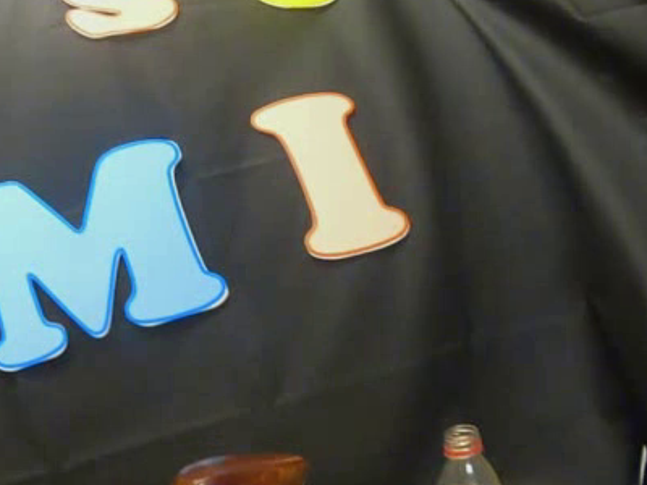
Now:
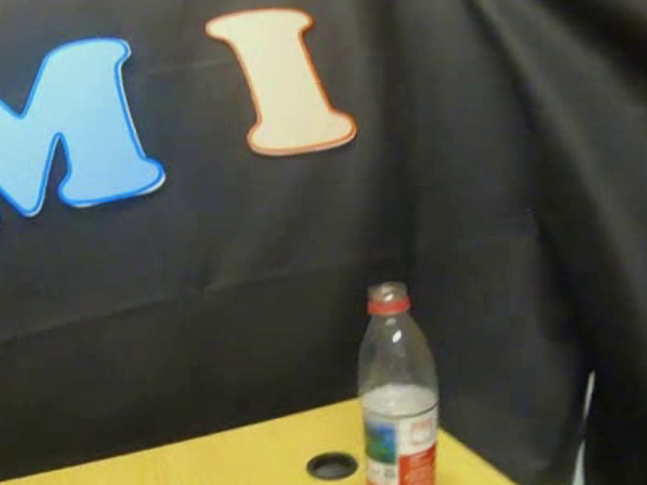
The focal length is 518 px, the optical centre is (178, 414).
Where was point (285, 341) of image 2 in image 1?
[354, 444]
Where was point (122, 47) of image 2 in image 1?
[172, 149]
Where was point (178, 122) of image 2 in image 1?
[235, 228]
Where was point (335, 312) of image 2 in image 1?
[401, 416]
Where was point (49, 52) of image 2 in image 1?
[99, 157]
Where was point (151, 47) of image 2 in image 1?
[199, 146]
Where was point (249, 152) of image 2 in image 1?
[308, 258]
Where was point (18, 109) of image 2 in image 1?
[75, 222]
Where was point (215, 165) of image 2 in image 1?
[275, 272]
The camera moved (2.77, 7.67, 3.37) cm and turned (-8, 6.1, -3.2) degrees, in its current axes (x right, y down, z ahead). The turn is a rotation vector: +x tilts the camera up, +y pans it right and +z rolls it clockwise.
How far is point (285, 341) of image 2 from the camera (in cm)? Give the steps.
Same point in image 1: (354, 444)
Lens distortion: too large to triangulate
Depth by eye ~ 72.3 cm
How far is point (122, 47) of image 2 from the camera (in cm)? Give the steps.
Same point in image 1: (172, 149)
Lens distortion: too large to triangulate
Depth by eye ~ 55.5 cm
